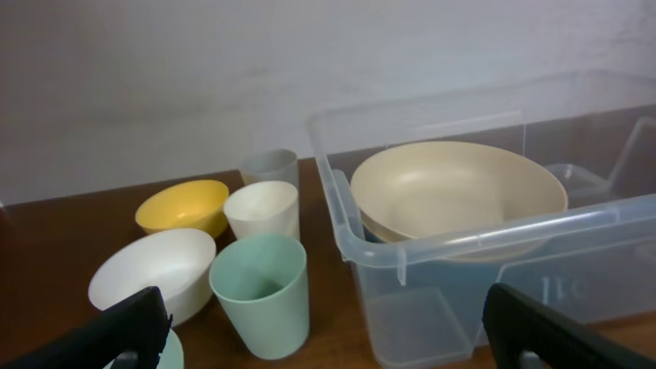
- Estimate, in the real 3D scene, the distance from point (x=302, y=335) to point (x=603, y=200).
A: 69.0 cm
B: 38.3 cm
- B
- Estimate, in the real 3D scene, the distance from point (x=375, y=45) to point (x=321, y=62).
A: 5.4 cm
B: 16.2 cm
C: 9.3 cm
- C
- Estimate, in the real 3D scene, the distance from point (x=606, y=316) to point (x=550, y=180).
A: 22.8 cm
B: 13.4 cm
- B
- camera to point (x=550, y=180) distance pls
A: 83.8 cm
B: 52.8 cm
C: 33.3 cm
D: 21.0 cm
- C
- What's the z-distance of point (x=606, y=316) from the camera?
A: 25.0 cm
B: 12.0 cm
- A
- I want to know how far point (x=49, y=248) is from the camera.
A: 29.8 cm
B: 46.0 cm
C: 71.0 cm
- B
